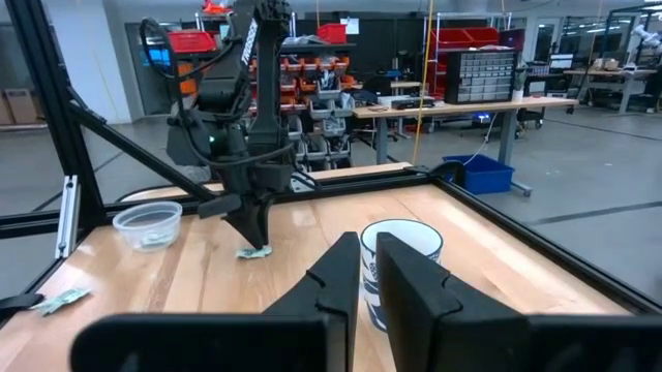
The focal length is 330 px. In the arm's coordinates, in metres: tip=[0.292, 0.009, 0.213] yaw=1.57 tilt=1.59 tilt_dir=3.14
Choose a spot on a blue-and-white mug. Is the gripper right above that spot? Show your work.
Blue-and-white mug: at (412, 231)
Going straight down, the gripper lands: below the picture
Gap right in the picture: about 0.069 m
Gap up in the picture: about 0.237 m
Picture right, in the arm's axes = (cos(yaw), sin(yaw)) = (cos(1.57), sin(1.57)) = (0.001, 1.000)
Picture up, in the arm's axes = (-sin(yaw), cos(yaw)) = (-1.000, 0.001)
Move = gap right * picture right + gap up * picture up = 0.069 * (0.001, 1.000) + 0.237 * (-1.000, 0.001) = (-0.237, 0.069) m
Goal = tip + move = (0.292, 0.009) + (-0.237, 0.069) = (0.055, 0.078) m
Length of the move = sqrt((-0.237)^2 + 0.069^2) = 0.247 m
Lined up (within 0.02 m)? 0.247 >= 0.02, so no
